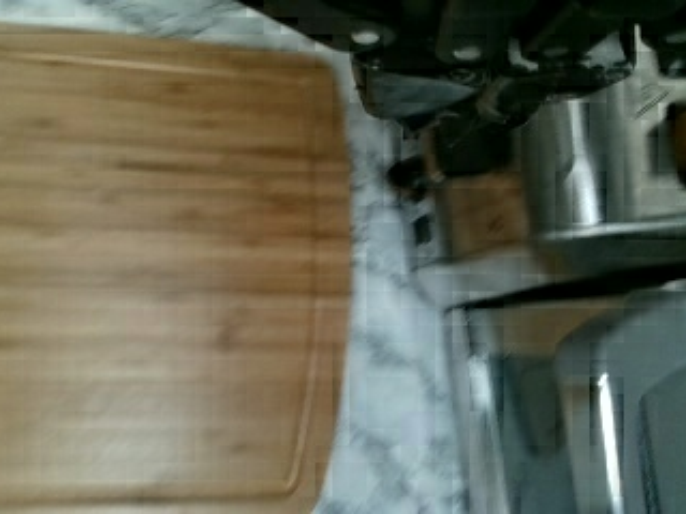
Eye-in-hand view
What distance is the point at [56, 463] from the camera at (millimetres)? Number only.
373
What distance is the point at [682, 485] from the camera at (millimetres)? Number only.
238
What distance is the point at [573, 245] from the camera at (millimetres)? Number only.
294
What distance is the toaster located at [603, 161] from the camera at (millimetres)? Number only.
291
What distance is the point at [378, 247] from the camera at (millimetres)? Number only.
456
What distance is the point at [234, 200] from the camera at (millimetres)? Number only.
418
